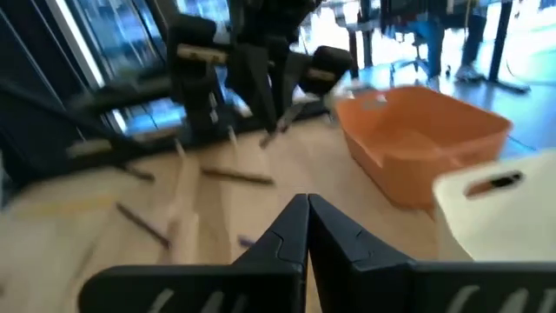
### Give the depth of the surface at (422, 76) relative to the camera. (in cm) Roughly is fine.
Close to 300 centimetres.

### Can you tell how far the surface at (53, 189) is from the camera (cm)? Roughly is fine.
Roughly 52 centimetres.

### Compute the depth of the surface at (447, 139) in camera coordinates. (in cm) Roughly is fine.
Approximately 40 centimetres.

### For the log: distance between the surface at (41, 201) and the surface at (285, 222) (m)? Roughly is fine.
0.60 metres

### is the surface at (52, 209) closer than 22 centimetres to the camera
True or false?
false

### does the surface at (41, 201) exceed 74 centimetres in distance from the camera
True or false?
false

